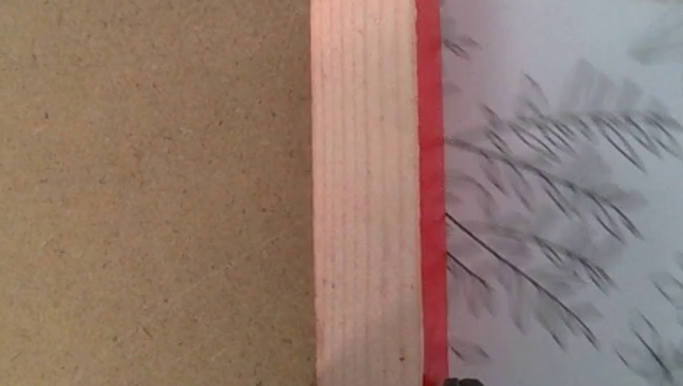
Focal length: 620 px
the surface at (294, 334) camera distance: 9.9 centimeters
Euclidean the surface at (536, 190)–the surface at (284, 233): 4.1 centimeters
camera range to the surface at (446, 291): 10.0 centimeters
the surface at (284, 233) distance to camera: 10.2 centimeters
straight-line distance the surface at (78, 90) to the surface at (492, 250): 8.1 centimeters
